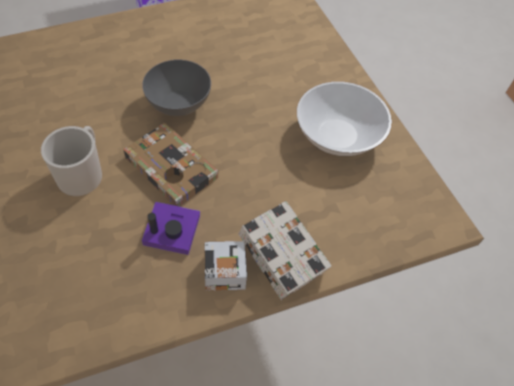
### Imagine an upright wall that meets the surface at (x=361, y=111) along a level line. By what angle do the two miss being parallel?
42 degrees

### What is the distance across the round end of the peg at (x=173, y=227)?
3 cm

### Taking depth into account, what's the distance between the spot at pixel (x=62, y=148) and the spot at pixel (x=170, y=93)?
27 cm

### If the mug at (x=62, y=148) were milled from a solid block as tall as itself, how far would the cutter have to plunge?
9 cm

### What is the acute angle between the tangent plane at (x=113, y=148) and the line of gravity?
90 degrees

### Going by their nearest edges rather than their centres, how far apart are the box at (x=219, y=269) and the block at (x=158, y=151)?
11 cm

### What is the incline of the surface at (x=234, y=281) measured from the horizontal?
88 degrees

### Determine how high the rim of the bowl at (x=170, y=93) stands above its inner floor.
6 cm

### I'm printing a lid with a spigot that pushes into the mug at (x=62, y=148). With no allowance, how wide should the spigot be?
9 cm

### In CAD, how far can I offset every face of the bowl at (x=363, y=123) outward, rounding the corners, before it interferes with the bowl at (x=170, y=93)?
18 cm

